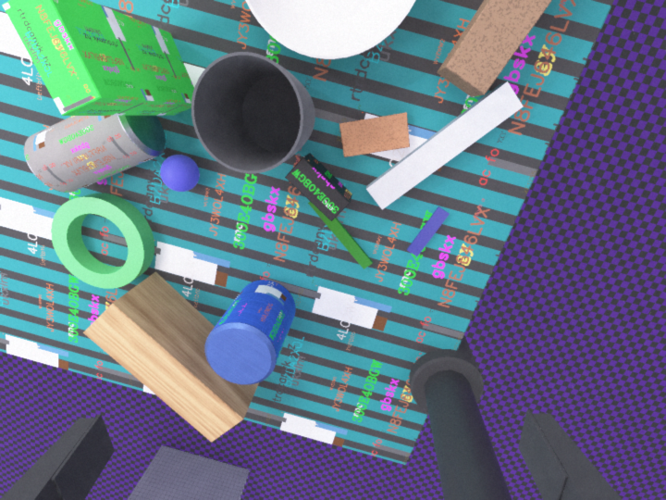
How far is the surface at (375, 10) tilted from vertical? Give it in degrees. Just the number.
61

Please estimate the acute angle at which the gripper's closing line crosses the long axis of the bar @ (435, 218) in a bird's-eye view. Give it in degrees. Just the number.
57

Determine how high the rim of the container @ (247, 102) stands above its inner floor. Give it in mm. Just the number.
104

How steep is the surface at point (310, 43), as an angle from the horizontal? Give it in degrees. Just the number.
46

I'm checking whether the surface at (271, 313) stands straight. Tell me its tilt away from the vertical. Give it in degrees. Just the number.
0

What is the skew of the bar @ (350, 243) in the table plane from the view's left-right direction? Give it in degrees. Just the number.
50

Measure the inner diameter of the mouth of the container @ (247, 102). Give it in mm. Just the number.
87

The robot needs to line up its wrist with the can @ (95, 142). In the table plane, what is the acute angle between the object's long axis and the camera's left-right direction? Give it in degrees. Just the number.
21

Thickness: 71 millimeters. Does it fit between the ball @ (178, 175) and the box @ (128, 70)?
no

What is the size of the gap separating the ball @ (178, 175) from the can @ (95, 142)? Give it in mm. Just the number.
7

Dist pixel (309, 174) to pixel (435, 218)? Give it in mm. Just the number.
149

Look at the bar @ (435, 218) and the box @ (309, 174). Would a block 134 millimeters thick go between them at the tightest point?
no

